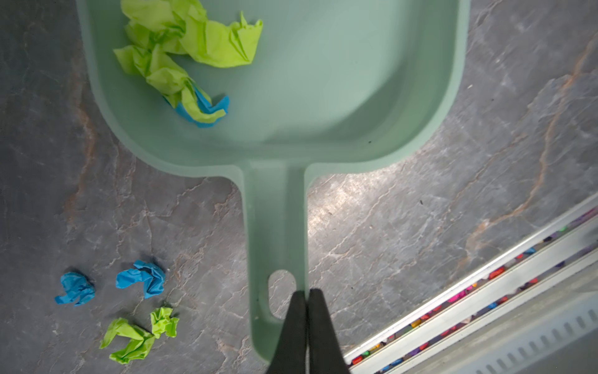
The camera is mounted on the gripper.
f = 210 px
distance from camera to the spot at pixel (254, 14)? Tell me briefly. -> It's 10.6 cm away.
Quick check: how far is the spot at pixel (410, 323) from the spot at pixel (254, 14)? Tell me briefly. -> Around 25.8 cm.
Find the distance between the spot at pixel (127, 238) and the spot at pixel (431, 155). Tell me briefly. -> Just about 23.2 cm.
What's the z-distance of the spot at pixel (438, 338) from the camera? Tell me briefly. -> Roughly 20.6 cm.
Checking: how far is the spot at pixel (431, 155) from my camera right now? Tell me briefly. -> Maybe 14.4 cm.
